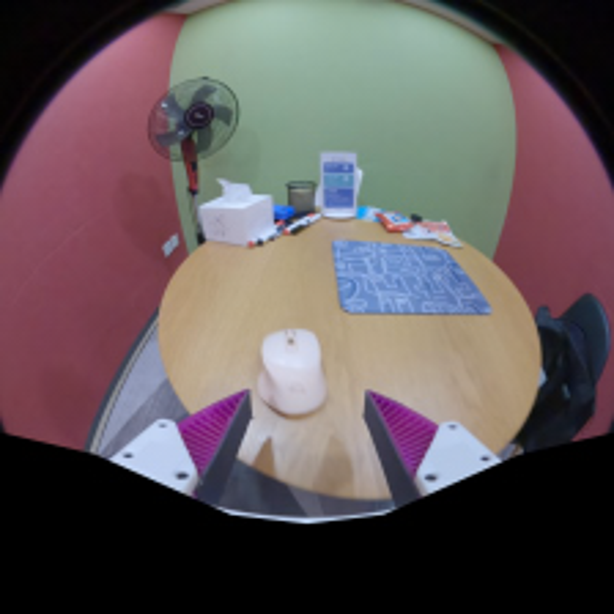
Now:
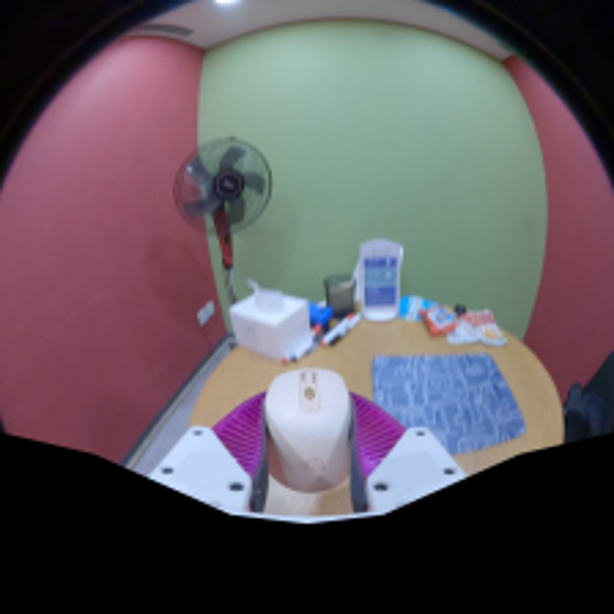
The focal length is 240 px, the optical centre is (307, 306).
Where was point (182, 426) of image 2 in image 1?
[152, 360]
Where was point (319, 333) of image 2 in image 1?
[282, 225]
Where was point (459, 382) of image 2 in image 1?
[416, 263]
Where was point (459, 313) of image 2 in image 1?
[415, 220]
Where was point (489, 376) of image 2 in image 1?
[445, 264]
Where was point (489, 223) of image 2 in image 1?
[451, 161]
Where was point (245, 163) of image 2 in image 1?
[215, 97]
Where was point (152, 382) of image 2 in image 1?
[121, 318]
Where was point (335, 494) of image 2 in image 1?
hidden
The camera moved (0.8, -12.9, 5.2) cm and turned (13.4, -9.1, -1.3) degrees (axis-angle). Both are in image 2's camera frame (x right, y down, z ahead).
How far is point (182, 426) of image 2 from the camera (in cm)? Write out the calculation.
In image 1: (152, 360)
Lens distortion: too large to triangulate
Depth by eye ≈ 111.1 cm
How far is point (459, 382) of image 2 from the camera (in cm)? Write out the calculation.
In image 1: (416, 263)
Lens distortion: too large to triangulate
Depth by eye ≈ 38.3 cm
